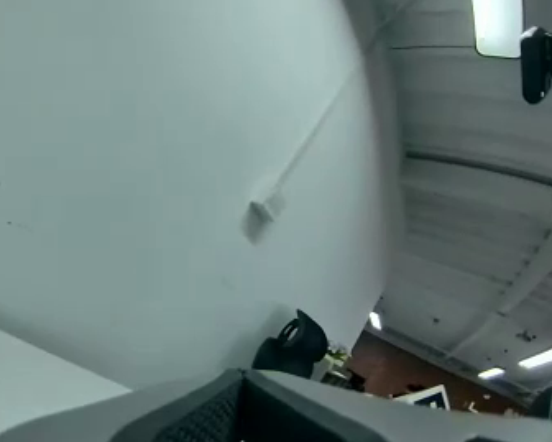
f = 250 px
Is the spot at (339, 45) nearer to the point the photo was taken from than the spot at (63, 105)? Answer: no
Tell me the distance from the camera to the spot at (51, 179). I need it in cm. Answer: about 32.6 cm
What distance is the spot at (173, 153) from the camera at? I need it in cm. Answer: about 49.8 cm
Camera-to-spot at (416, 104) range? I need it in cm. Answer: about 151.2 cm
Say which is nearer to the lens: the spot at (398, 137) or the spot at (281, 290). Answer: the spot at (281, 290)
